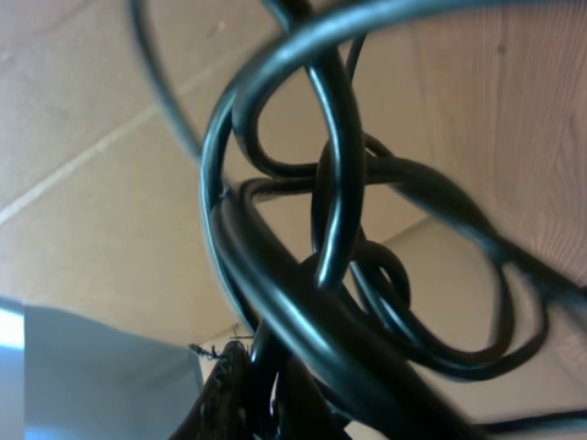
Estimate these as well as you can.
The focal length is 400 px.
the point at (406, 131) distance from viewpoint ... 70.7 cm
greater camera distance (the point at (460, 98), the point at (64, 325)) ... The point at (64, 325)
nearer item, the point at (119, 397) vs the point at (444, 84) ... The point at (444, 84)
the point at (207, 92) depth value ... 49.8 cm
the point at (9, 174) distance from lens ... 47.1 cm
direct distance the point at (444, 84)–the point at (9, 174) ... 58.2 cm
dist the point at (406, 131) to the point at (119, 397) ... 372.8 cm
